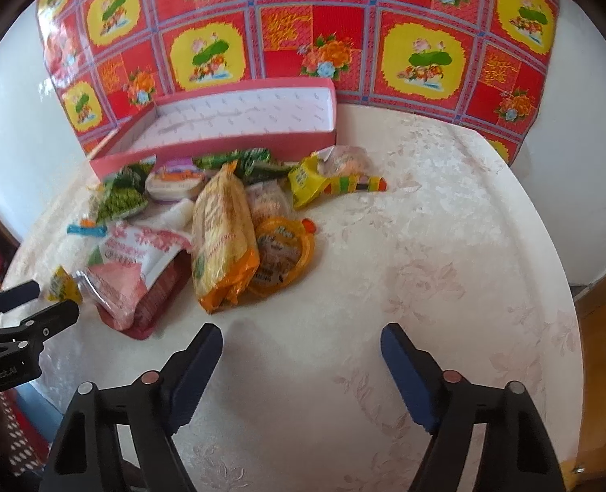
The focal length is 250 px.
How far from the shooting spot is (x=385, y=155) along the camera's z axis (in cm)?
21.8

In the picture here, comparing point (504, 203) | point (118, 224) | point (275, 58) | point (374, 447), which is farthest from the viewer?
point (275, 58)

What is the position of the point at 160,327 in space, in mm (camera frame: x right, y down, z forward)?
(-84, 47, 124)

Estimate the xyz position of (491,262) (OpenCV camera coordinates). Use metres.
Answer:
(0.134, 0.009, 0.140)

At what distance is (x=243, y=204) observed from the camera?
0.137 m

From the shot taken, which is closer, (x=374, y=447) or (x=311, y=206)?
(x=374, y=447)

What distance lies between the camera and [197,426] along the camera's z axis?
3.63 inches

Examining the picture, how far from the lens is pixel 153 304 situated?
0.115m

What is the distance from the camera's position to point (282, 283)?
0.440 feet

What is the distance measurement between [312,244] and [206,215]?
0.207 feet

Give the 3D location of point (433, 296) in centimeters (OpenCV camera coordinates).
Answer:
(7.7, 2.9, 13.1)

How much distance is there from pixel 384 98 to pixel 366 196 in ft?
0.711

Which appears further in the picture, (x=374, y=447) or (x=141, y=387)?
(x=374, y=447)

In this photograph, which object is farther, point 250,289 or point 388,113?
point 388,113

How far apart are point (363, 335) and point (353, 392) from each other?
30 mm

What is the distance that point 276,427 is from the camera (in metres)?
0.094

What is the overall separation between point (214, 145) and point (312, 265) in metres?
0.137

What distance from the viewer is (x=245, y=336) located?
0.122 m

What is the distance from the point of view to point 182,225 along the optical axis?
16.1cm

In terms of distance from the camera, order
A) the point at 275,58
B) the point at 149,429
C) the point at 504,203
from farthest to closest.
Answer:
the point at 275,58 > the point at 504,203 > the point at 149,429

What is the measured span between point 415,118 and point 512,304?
0.259 m

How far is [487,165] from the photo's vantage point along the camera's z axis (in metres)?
0.211

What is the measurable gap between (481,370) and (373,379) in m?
0.066
